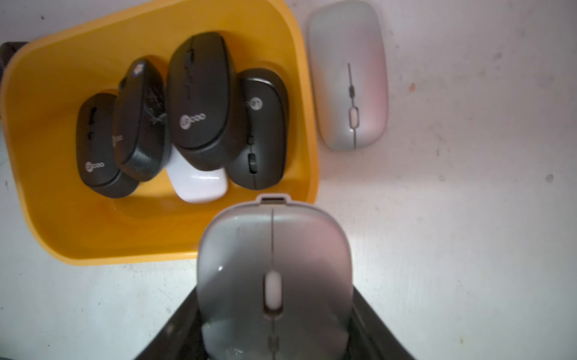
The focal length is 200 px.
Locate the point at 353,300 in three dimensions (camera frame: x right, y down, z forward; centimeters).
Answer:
(3.0, 4.5, 8.0)

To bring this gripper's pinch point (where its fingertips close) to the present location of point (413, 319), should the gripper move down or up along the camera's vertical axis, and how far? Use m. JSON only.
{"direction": "down", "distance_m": 0.075}

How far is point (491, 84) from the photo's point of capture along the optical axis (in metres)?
0.166

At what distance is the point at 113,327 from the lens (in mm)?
251

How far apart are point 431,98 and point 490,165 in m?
0.072

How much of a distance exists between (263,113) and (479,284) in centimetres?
23.8

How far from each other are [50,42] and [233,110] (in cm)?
14.9

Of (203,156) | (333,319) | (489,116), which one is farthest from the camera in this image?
(489,116)

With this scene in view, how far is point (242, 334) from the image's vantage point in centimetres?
7.3

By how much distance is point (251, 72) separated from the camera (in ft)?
0.544

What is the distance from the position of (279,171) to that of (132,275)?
21.6 cm

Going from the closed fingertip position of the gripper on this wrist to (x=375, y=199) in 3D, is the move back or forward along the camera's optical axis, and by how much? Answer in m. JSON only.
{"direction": "forward", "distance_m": 0.092}

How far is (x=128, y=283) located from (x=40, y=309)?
147 mm

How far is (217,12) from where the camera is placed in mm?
138

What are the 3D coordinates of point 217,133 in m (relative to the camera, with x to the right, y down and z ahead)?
(-0.042, -0.030, 0.138)

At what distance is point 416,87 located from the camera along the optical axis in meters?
0.174

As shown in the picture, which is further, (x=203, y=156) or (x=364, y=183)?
(x=364, y=183)

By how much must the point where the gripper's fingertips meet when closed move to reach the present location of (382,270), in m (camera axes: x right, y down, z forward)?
(0.098, 0.030, 0.098)

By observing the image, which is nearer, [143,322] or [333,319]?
[333,319]

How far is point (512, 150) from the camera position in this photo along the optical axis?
0.168 meters

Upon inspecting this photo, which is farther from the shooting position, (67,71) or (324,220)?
(67,71)

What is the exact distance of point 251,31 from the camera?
0.152 metres

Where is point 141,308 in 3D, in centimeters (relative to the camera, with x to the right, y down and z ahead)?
(-16.4, 14.5, 24.2)

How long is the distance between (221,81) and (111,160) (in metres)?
0.137

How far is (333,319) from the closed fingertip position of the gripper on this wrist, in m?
0.030

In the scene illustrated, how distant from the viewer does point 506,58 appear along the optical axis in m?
0.162

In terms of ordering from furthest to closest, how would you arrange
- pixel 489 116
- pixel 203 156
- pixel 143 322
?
1. pixel 143 322
2. pixel 489 116
3. pixel 203 156
